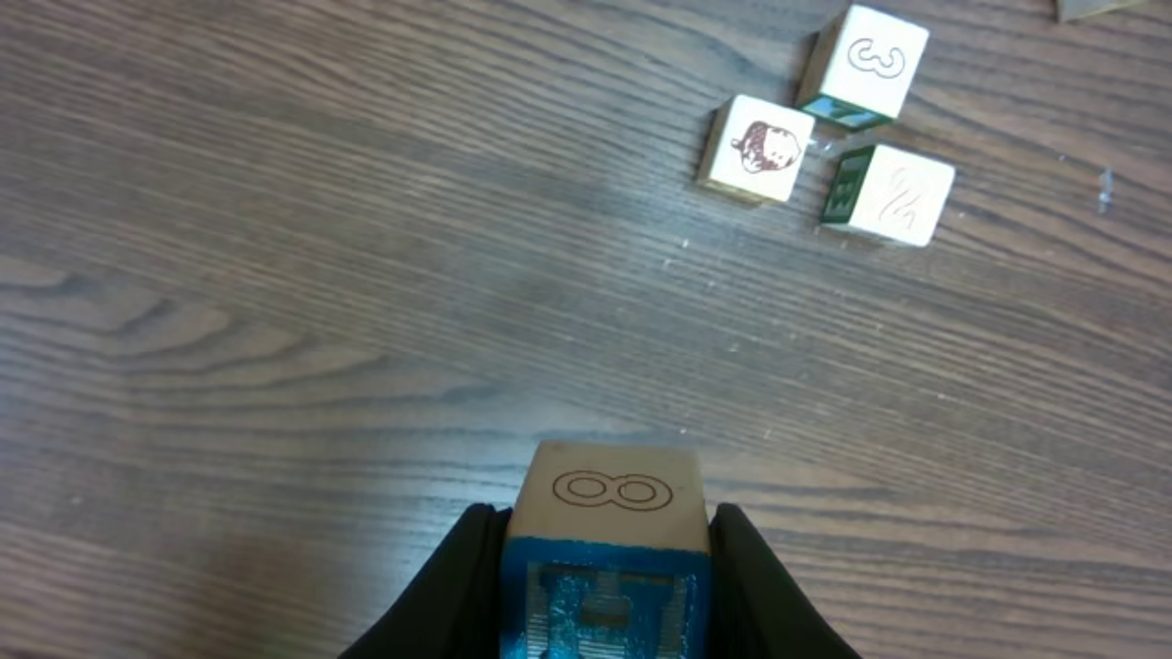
Input: gripper aperture needed for the cube at 892,183? Report lengths in meters. Number only.
Output: 0.04
Input: How far into the scene is the numbered block at 605,559, counting from the camera? Report lengths in meters. Number only.
Output: 0.08
Input: The cube at 892,183 is how far from the camera? Report lengths in meters. Number only.
Output: 0.21
